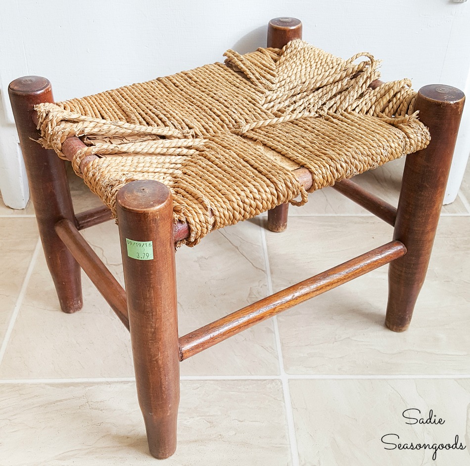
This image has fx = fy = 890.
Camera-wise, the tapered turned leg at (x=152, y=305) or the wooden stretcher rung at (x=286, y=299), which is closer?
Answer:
The tapered turned leg.
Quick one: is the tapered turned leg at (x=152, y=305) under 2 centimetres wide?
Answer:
No.
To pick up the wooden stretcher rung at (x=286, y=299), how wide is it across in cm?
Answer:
1.8 centimetres.
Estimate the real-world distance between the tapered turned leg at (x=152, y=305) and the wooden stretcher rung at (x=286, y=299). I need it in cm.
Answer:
16.5 centimetres.
